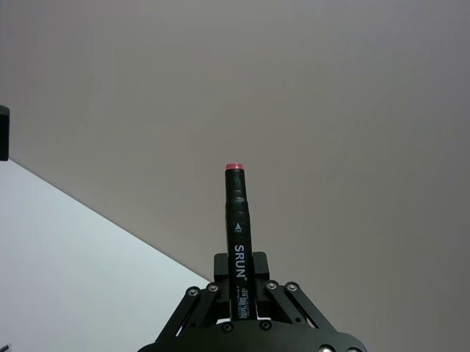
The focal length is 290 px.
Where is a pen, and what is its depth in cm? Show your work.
Location: (236, 210)
Edges: (227, 242), (250, 241)
Apparent size = √((250 - 227)² + (242 - 241)²) = 23 px
Actual size ≈ 1.3 cm
Depth = focal length · actual size / apparent size = 290 · 1.3 / 23 = 16.4 cm
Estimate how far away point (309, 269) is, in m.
0.446
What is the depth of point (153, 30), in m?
0.468
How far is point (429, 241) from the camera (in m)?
0.378
